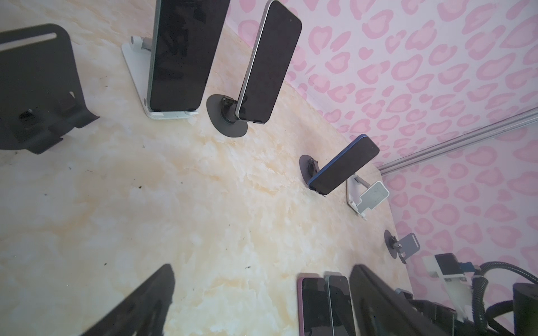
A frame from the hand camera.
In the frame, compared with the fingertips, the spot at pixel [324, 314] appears lower.
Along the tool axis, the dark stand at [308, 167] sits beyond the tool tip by 35 centimeters.
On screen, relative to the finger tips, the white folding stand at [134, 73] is higher.
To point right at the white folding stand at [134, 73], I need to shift 17 centimeters to the left and 8 centimeters up.
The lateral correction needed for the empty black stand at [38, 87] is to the left.
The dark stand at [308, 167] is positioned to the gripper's right.
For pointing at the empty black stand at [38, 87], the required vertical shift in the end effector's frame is up.
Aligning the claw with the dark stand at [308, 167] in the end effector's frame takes 12 centimeters to the right and 12 centimeters down.
